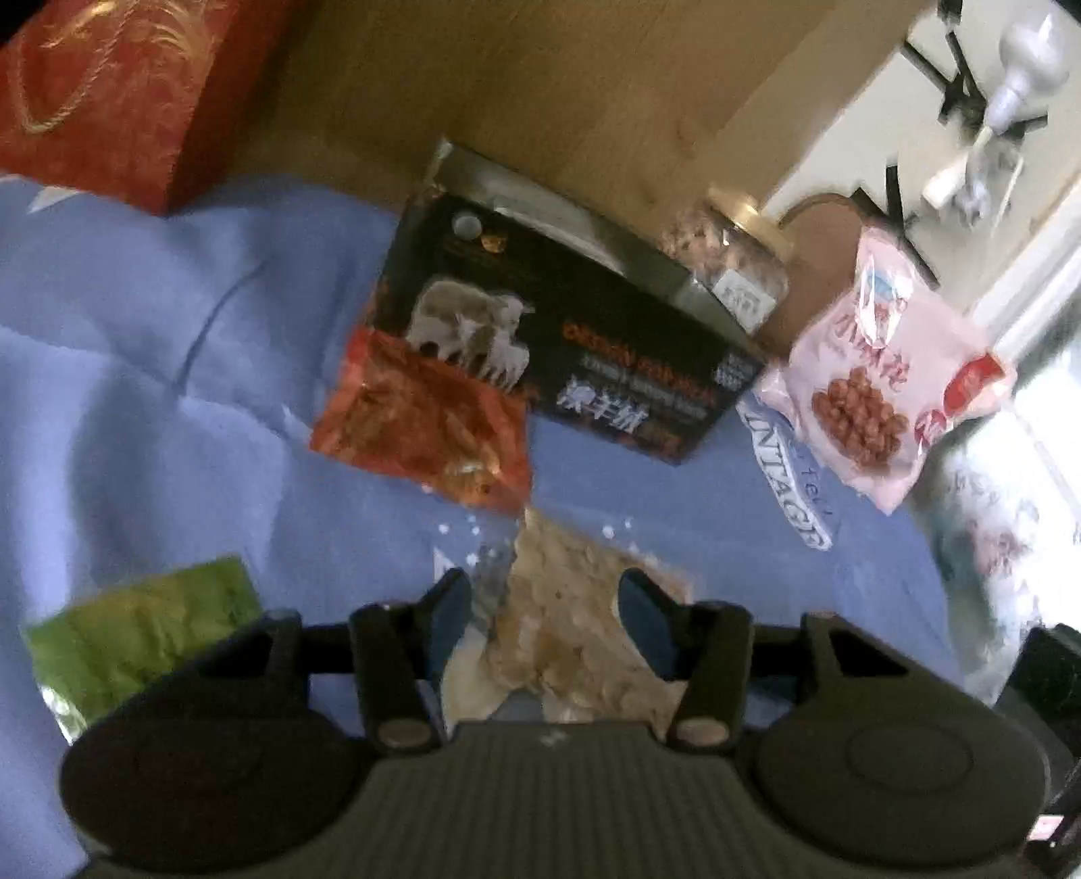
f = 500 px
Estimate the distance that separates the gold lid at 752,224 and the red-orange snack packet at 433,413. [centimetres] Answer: Roughly 29.1 cm.
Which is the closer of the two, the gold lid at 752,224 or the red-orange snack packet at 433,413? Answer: The red-orange snack packet is closer.
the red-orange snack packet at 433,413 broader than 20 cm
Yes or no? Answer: No
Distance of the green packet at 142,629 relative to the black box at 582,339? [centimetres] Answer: 20.6 cm or so.
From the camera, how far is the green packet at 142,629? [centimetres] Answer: Roughly 9.0 cm.
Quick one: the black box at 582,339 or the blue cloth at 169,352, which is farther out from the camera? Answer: The farther one is the black box.
